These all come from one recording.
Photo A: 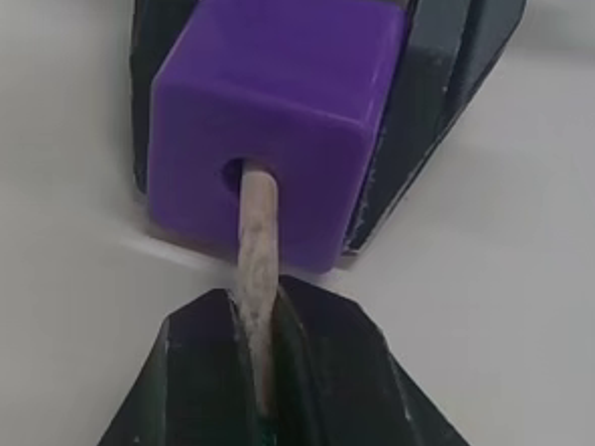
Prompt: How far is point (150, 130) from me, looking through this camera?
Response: 10.3 cm

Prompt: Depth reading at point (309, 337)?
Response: 8.0 cm

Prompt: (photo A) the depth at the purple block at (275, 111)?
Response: 9.7 cm

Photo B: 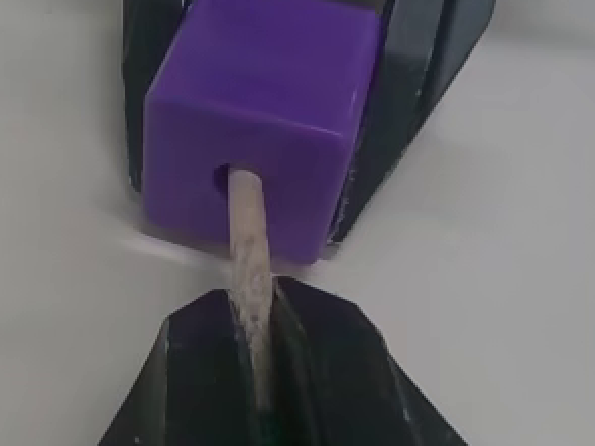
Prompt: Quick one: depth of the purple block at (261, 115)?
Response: 10.2 cm

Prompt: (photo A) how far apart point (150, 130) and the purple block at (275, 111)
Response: 1.8 cm

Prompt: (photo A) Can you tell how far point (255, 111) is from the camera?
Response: 9.7 cm

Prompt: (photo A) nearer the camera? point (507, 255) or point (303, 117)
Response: point (303, 117)

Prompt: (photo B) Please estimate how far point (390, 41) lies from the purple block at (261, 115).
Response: 2.7 cm

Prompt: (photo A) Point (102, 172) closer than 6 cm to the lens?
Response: nope

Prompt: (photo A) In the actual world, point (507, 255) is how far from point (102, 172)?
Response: 6.1 cm

